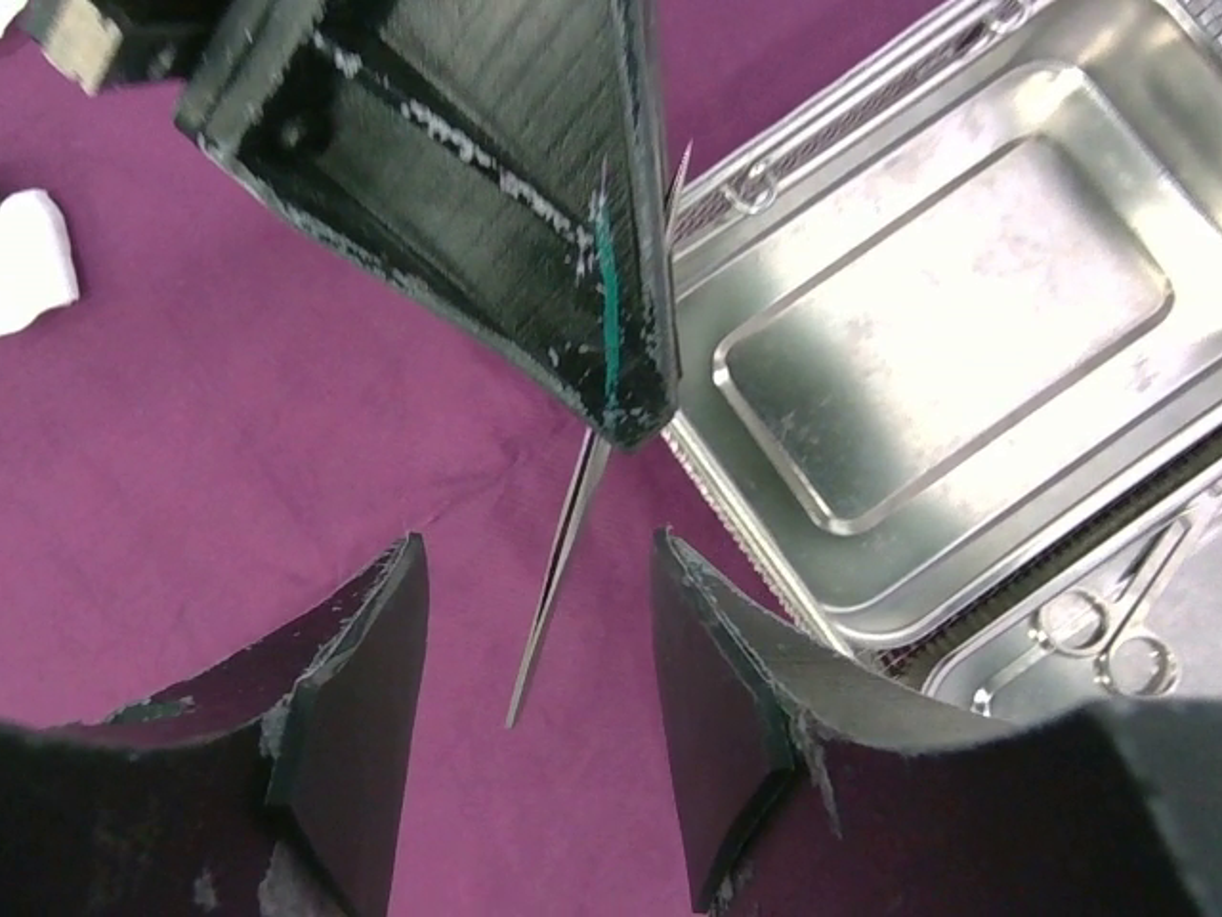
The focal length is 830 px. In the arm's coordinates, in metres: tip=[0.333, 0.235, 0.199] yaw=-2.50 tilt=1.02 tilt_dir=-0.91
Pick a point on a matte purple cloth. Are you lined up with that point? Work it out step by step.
Matte purple cloth: at (63, 501)
Going straight down, the gripper lands at: (557, 562)
Gap right in the picture ≈ -0.208 m
Gap up in the picture ≈ 0.026 m
Picture right, in the arm's axes = (cos(yaw), sin(yaw)) = (cos(-2.50), sin(-2.50)) = (-0.801, -0.598)
Picture up, in the arm's axes = (-sin(yaw), cos(yaw)) = (0.598, -0.801)
Move = gap right × picture right + gap up × picture up = -0.208 × (-0.801, -0.598) + 0.026 × (0.598, -0.801) = (0.182, 0.104) m
New position = tip + move = (0.333, 0.235) + (0.182, 0.104) = (0.515, 0.339) m
Length of the move = √(0.182² + 0.104²) = 0.210 m
Lined up (within 0.02 m)? 0.210 ≥ 0.02, so no
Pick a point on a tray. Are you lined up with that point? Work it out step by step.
Tray: at (1018, 262)
Going straight down, the gripper lands at: (557, 562)
Gap right in the picture ≈ 0.188 m
Gap up in the picture ≈ 0.121 m
Picture right, in the arm's axes = (cos(yaw), sin(yaw)) = (cos(-2.50), sin(-2.50)) = (-0.801, -0.598)
Picture up, in the arm's axes = (-sin(yaw), cos(yaw)) = (0.598, -0.801)
Move = gap right × picture right + gap up × picture up = 0.188 × (-0.801, -0.598) + 0.121 × (0.598, -0.801) = (-0.078, -0.209) m
New position = tip + move = (0.333, 0.235) + (-0.078, -0.209) = (0.255, 0.026) m
Length of the move = √((-0.078)² + (-0.209)²) = 0.223 m
Lined up (within 0.02 m)? 0.223 ≥ 0.02, so no
